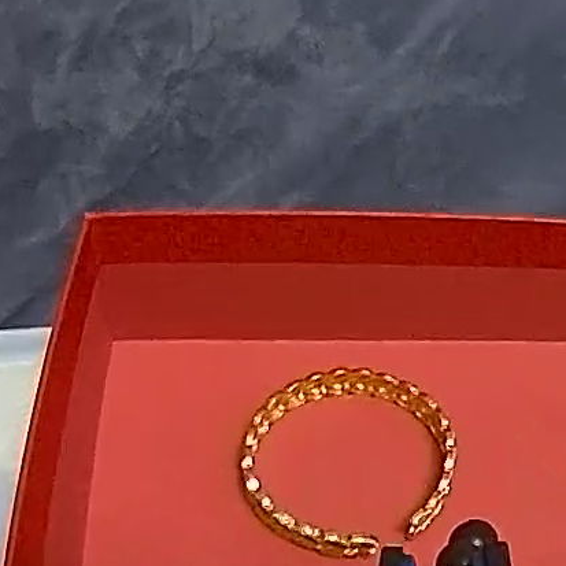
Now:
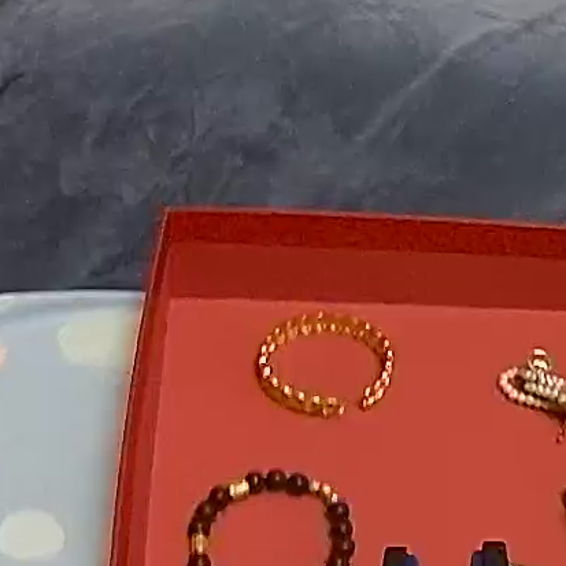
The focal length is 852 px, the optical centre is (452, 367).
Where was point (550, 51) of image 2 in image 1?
out of view
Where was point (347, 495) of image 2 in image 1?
out of view
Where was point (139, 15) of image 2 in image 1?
out of view
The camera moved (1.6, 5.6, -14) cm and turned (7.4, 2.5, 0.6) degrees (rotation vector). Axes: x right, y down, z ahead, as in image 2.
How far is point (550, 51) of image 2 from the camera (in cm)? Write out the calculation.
In image 1: out of view, so can't triangulate
Estimated depth ≈ 78.2 cm
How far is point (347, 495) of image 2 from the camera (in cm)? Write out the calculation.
In image 1: out of view, so can't triangulate
Estimated depth ≈ 31.7 cm
